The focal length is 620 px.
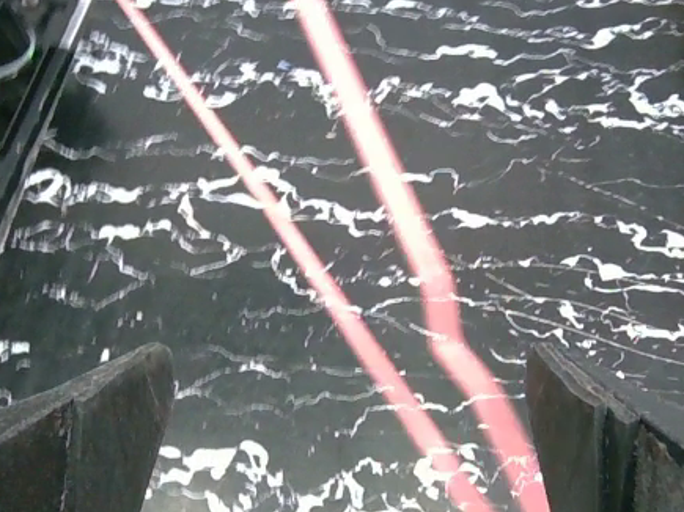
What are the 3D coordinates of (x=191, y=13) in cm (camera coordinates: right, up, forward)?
(-13.8, 22.2, 58.6)

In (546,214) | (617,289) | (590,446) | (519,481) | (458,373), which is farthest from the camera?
(546,214)

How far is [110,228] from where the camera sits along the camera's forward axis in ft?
1.554

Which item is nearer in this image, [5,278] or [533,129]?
[5,278]

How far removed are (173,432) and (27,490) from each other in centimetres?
32.6

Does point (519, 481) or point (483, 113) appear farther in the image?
point (483, 113)

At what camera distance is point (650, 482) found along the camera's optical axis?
0.273 ft

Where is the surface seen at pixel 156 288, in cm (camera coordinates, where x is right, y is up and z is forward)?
(-13.1, -2.3, 44.8)

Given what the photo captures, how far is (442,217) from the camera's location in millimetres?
469

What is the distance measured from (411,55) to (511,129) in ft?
0.380

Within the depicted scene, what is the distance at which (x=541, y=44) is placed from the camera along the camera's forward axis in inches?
21.89

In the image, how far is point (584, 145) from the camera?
19.67 inches

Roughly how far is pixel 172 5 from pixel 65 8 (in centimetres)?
9.6

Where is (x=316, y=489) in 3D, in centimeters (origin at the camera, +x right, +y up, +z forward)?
(-1.5, -14.4, 37.5)

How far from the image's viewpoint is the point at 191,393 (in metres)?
0.409

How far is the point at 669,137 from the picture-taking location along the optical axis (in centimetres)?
50.1

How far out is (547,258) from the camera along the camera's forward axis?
0.449m

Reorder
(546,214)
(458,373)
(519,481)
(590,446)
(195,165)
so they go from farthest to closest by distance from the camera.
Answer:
(195,165) > (546,214) > (458,373) > (519,481) > (590,446)

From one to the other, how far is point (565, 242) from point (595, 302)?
0.052 metres

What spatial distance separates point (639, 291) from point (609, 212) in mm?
69

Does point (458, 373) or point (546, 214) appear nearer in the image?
point (458, 373)

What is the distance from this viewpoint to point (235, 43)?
0.566 meters

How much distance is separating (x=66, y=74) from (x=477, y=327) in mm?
409
